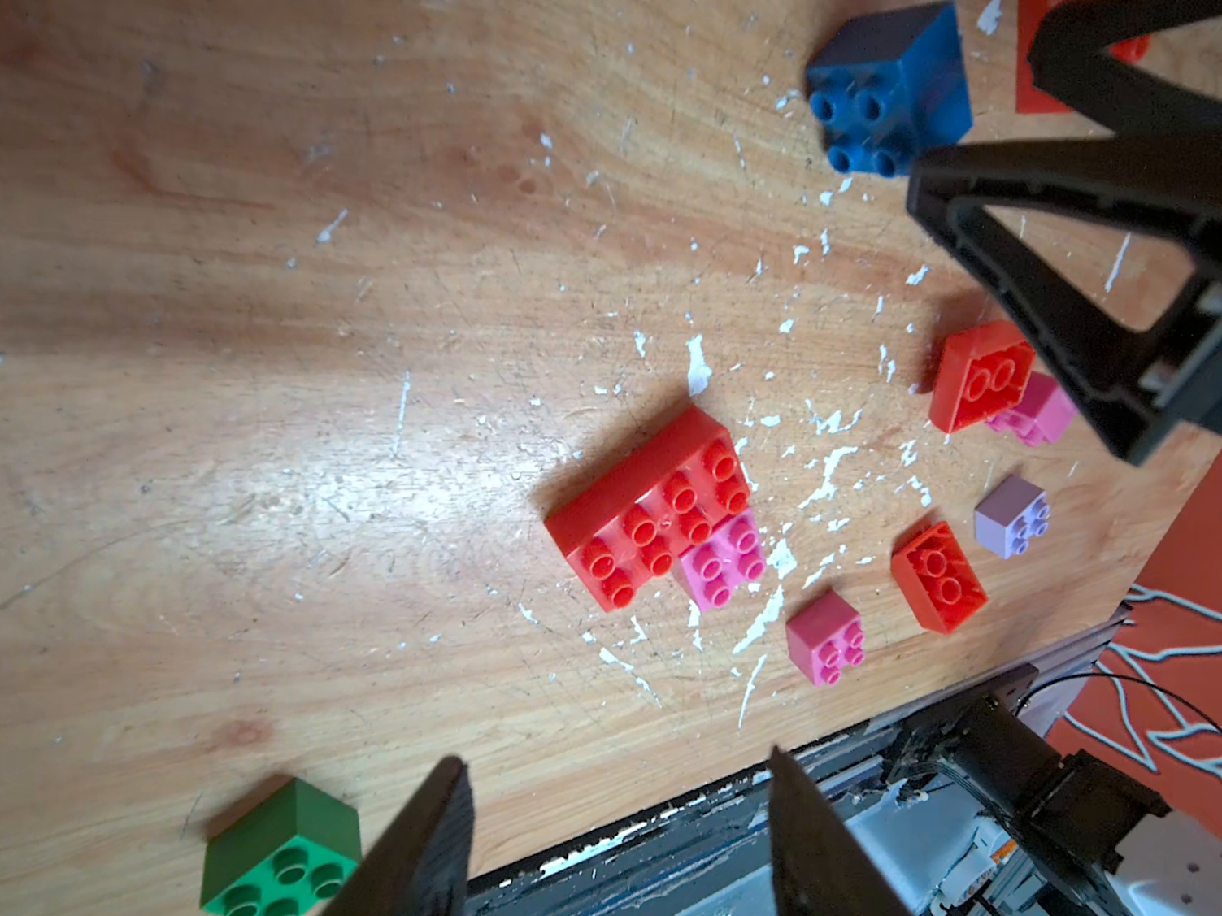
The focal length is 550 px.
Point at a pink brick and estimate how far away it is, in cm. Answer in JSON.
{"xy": [724, 563], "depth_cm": 19.9}
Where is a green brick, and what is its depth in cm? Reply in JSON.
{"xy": [284, 858], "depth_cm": 16.3}
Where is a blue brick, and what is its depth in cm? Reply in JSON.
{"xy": [886, 75], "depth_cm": 13.6}
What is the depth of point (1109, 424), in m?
0.122
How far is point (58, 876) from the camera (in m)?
0.154
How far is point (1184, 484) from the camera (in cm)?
49.2
